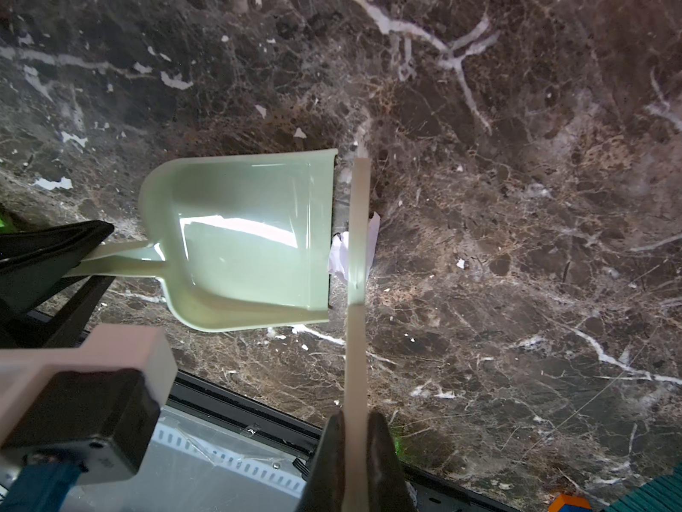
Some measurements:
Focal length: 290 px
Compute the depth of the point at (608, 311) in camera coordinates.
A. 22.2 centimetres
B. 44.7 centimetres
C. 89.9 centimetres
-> A
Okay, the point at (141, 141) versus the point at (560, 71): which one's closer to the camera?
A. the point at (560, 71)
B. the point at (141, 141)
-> A
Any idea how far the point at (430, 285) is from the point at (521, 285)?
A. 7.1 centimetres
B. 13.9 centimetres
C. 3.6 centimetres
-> A
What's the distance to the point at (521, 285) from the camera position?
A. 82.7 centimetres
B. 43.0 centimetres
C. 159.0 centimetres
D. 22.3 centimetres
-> D
